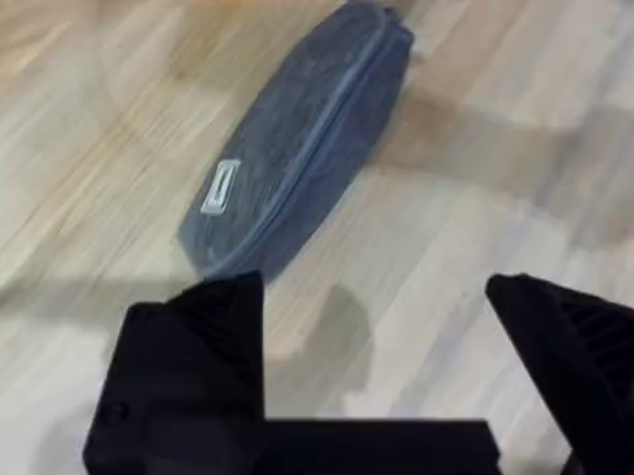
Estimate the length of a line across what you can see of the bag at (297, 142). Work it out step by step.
True size ≈ 8.6 cm
Edges: (250, 108), (351, 180)
Size in pixels = √((351 − 250)² + (180 − 108)²) = 124 px
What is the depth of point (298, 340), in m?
0.364
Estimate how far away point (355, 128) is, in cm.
32.4
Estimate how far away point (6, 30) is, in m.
0.347
